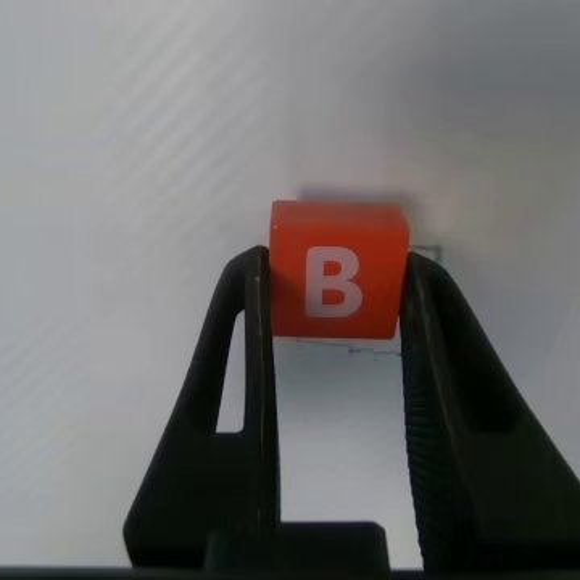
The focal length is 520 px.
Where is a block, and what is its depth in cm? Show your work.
Pixel: (337, 252)
Edges: (271, 269), (403, 269)
Span in the image = 403 − 271 = 132 px
Physical span ≈ 2.9 cm
Distance = focal length × physical span / span in the image = 520 × 2.9 / 132 = 11.4 cm
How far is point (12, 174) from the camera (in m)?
0.142
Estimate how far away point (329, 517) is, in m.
0.195
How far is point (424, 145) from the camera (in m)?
0.132
